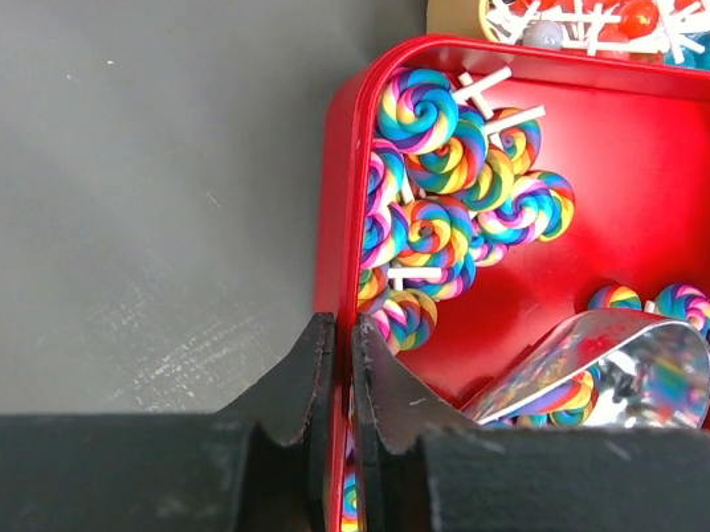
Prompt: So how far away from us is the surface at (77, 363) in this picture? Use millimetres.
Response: 193 mm.

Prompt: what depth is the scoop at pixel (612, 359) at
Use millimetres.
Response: 180 mm.

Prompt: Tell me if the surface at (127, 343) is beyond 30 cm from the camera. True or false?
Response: False.

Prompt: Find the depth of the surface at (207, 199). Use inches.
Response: 7.4 in.

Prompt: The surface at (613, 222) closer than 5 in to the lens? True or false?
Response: False.

